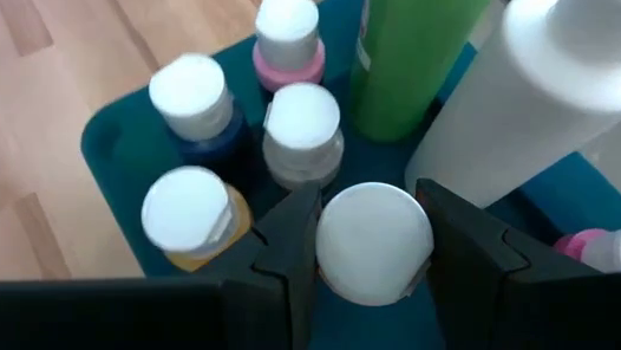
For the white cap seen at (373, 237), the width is 2.5 centimetres.
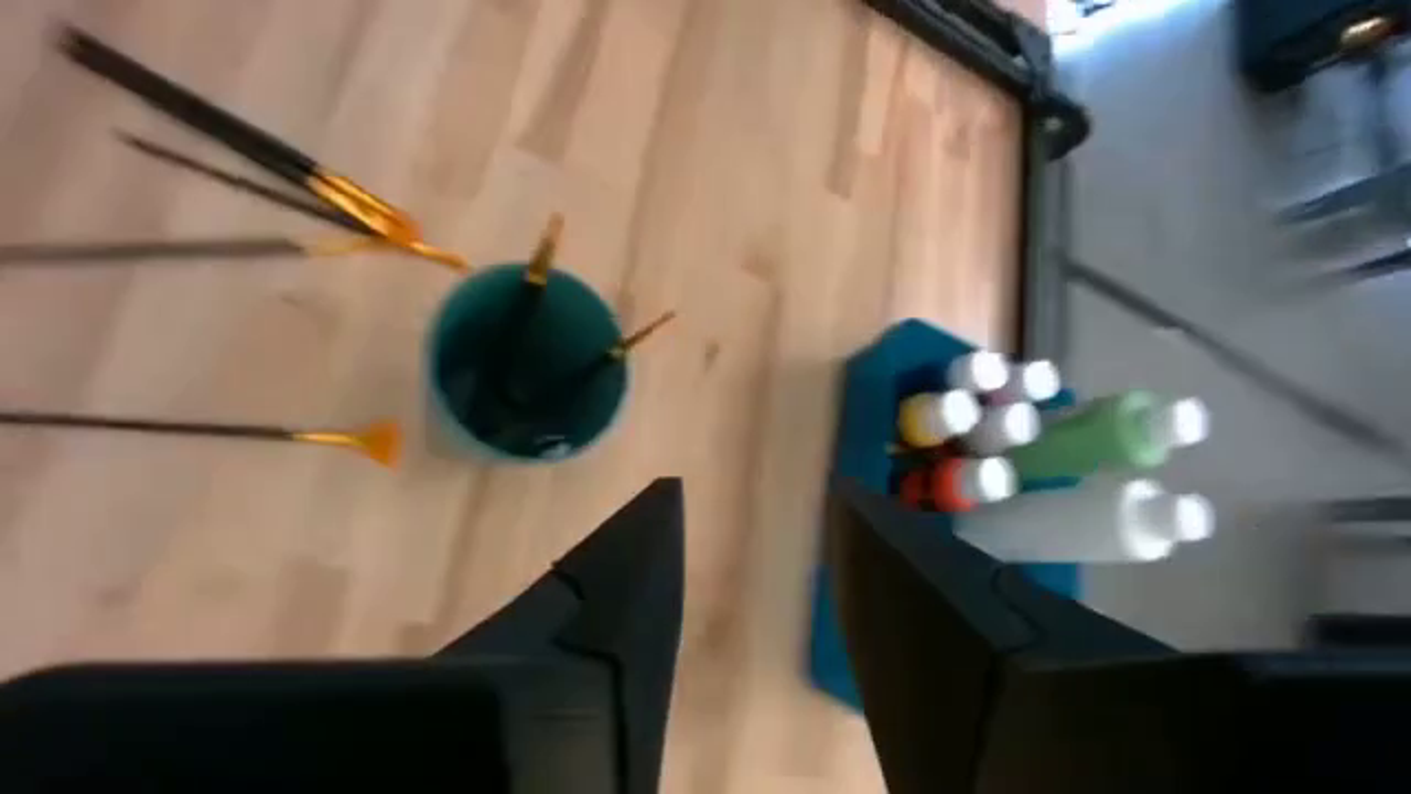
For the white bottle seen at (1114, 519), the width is 5.0 centimetres.
